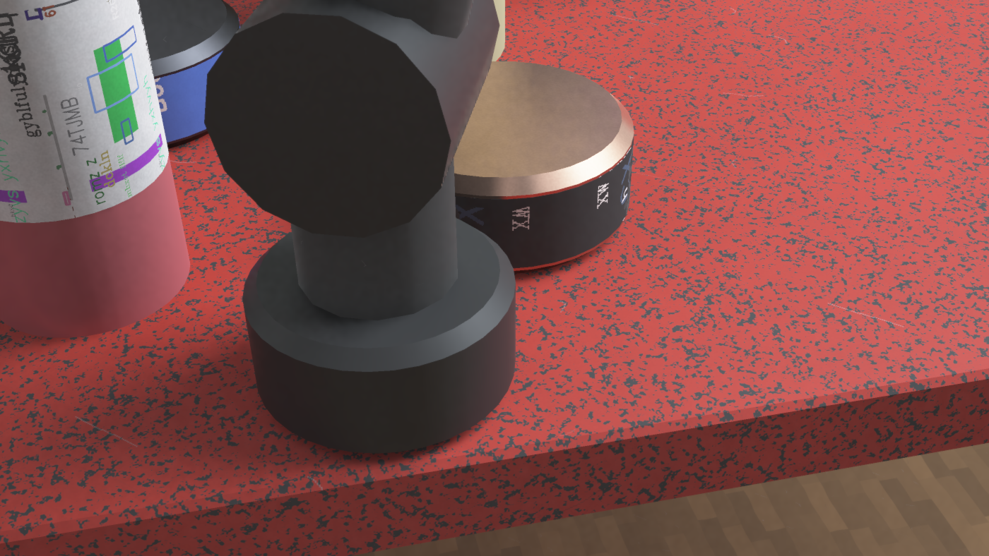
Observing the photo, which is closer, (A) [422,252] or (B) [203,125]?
(A) [422,252]

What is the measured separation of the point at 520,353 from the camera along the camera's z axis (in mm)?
335

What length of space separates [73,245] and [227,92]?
0.332 feet

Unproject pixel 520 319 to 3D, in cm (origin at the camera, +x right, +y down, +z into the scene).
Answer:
(0.8, 1.2, 34.8)

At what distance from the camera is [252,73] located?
246 millimetres

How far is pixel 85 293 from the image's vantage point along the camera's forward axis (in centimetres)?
33.5

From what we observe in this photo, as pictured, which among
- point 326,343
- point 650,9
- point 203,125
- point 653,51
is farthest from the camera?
point 650,9

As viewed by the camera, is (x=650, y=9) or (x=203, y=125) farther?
(x=650, y=9)

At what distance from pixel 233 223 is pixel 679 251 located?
5.74 inches

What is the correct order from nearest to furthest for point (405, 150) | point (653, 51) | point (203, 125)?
1. point (405, 150)
2. point (203, 125)
3. point (653, 51)

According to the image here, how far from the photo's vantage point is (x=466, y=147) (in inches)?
14.17

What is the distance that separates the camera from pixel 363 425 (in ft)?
0.960

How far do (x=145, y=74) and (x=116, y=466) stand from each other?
0.350 feet

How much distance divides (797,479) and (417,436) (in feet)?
4.265

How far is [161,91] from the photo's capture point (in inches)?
16.28

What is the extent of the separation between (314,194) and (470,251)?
2.53 inches

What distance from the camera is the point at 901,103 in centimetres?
45.4

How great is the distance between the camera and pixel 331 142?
25.3cm

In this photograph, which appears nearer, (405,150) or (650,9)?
(405,150)

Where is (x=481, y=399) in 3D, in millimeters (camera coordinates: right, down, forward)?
(-3, 31, 303)

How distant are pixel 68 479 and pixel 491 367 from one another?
0.360 ft

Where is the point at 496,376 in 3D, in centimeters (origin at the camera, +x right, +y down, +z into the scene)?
(0.1, 2.5, 30.6)

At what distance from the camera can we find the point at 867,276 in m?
0.364
